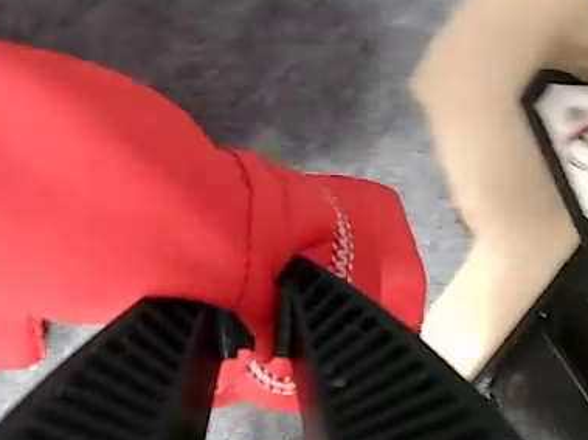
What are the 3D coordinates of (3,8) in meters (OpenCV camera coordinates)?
(-0.100, -0.073, 0.237)

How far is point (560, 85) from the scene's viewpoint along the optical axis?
9.24 inches

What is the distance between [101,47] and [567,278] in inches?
7.25

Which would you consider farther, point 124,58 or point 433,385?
point 124,58

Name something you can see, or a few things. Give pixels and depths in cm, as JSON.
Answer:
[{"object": "red shirt", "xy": [27, 189], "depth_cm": 12.4}]

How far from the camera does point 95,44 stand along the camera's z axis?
0.783 feet

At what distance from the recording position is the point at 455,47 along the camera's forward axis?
234 millimetres

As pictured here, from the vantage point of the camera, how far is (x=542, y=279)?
26.1 cm

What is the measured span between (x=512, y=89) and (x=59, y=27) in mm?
157

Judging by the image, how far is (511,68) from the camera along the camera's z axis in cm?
23.6

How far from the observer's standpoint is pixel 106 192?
0.12 meters

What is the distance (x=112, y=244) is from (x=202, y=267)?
16mm

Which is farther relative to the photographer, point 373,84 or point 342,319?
point 373,84

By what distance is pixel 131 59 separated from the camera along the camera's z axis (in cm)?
24.0

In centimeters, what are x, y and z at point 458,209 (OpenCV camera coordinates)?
(5.9, -0.4, 25.2)

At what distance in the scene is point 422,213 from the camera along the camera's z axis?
0.25 m

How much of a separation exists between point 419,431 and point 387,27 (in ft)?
0.56

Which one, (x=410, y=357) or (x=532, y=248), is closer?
(x=410, y=357)
